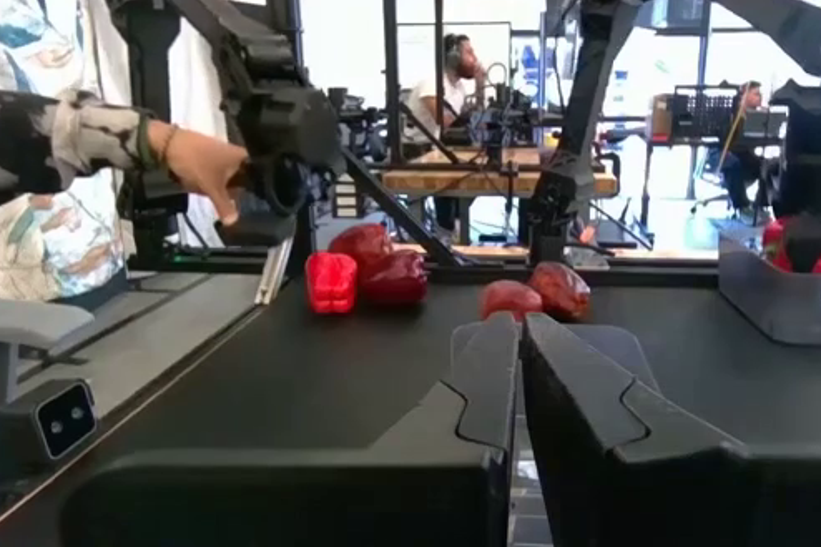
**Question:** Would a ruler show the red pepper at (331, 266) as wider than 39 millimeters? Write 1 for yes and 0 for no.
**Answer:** 1

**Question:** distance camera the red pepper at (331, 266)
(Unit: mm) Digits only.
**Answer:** 666

